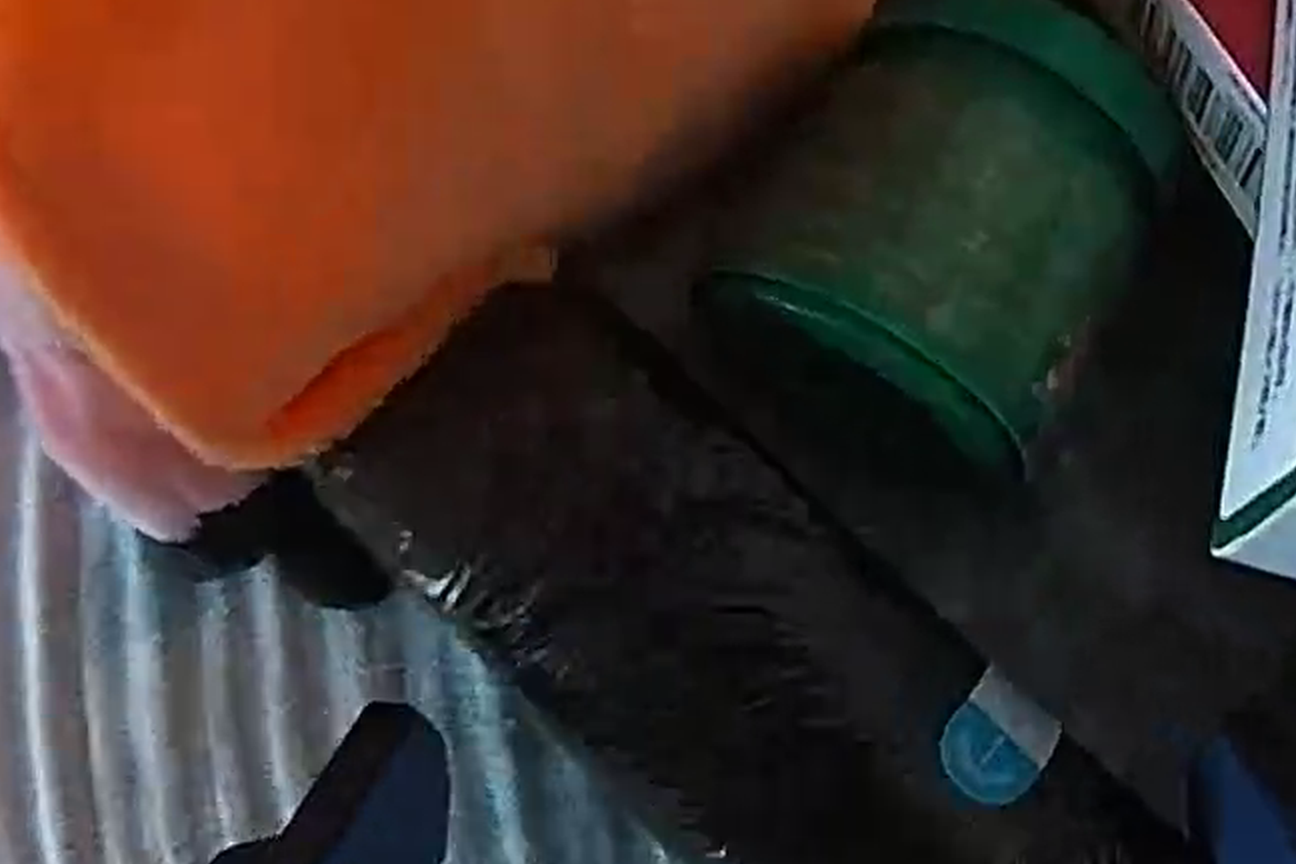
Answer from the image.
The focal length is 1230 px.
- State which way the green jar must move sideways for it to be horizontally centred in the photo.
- left
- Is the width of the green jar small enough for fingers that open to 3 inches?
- yes
